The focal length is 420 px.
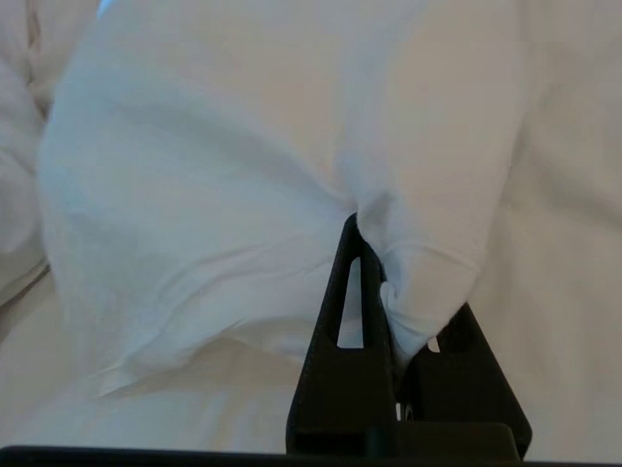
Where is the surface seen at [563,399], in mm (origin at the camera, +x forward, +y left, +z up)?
(181, -114, -75)

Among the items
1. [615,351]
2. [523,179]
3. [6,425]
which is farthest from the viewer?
[6,425]

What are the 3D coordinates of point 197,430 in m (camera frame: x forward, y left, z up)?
(0.249, 0.065, -0.114)

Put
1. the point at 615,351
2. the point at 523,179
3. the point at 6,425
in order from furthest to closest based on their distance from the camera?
the point at 6,425 → the point at 523,179 → the point at 615,351

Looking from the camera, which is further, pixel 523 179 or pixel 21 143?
pixel 21 143

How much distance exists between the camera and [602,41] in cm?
27.2

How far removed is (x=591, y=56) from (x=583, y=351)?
203 millimetres

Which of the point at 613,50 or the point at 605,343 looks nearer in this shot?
the point at 605,343

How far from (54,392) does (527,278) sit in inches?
12.61

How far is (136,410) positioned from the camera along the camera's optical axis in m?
0.273

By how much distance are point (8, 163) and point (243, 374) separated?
25.9 cm

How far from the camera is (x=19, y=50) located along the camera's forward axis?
39.1 centimetres

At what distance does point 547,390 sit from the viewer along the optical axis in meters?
0.185

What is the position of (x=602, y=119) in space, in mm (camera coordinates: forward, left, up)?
(253, -184, 72)

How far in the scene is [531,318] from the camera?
20.5cm

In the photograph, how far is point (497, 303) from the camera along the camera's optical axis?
21.5 centimetres

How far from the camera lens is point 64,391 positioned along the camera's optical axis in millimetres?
306

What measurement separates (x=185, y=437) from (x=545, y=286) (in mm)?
219

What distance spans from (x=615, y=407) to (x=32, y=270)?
404 mm

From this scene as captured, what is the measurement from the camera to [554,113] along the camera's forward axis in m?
0.266

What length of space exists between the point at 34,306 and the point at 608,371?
0.387 meters

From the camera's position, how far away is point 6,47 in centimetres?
38.6
